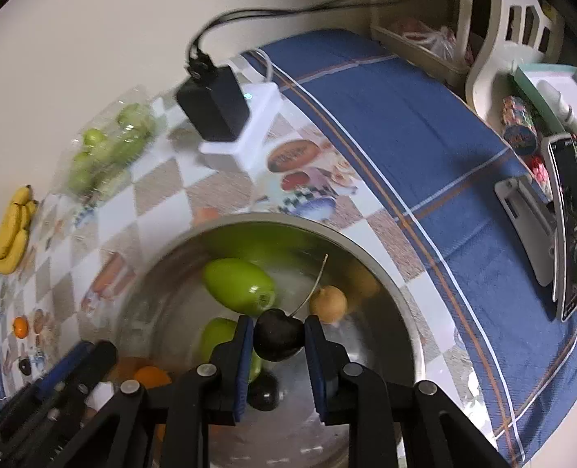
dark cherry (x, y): (263, 391)
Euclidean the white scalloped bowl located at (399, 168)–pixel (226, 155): Can't see any white scalloped bowl
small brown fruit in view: True
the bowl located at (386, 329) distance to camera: 14.5 cm
